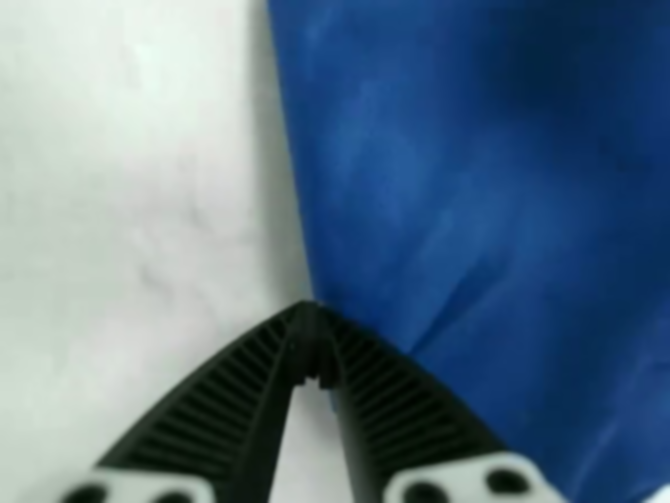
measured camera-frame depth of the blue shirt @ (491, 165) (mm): 137
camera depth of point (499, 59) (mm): 132
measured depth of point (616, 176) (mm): 141
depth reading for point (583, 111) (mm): 137
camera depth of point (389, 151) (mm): 133
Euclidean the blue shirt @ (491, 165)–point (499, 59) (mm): 27
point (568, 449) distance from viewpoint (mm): 146
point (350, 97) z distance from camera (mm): 129
